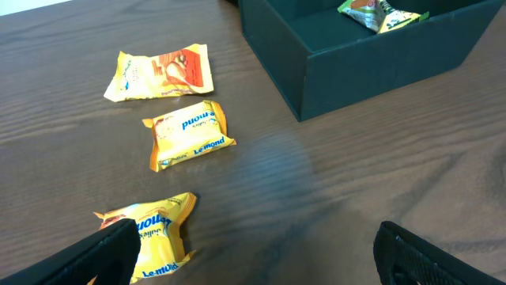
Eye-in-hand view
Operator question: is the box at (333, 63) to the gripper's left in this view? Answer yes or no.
No

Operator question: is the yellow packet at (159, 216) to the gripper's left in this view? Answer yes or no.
Yes

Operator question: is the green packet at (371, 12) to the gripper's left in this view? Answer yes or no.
No

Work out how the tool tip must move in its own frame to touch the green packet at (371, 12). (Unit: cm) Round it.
It's 15 centimetres right, 8 centimetres up and 30 centimetres forward.

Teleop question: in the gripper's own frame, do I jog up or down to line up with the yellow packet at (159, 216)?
Move down.

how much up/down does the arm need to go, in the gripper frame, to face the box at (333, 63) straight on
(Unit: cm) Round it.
That's 4 centimetres up, gripper frame.

